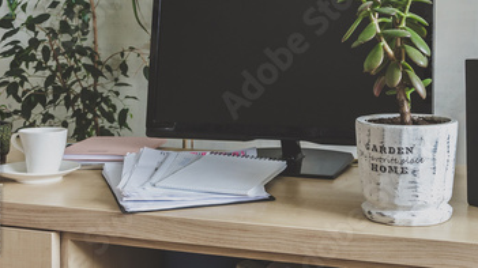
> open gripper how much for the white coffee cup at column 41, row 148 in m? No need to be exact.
0.1 m
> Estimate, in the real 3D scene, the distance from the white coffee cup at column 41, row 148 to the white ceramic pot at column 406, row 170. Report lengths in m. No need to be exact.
0.6 m
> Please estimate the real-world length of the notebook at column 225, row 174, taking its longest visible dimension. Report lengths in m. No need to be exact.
0.2 m
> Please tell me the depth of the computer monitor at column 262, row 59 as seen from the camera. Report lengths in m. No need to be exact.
1.7 m
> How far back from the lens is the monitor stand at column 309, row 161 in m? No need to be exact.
1.7 m
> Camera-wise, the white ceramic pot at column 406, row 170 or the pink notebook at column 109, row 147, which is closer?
The white ceramic pot
